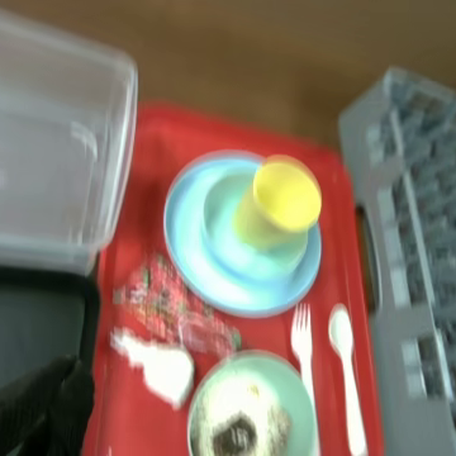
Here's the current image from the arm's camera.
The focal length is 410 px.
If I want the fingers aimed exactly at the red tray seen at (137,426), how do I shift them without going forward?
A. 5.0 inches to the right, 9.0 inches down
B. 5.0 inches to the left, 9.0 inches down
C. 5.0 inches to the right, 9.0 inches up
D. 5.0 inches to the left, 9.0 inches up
B. 5.0 inches to the left, 9.0 inches down
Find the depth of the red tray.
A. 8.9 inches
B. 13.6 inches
B. 13.6 inches
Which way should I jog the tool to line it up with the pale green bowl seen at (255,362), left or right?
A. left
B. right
A. left
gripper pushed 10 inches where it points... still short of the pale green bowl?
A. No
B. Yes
A. No
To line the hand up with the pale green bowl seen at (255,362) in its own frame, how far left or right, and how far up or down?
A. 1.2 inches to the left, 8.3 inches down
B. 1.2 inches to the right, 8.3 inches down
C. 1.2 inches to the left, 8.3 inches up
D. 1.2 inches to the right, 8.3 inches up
A. 1.2 inches to the left, 8.3 inches down
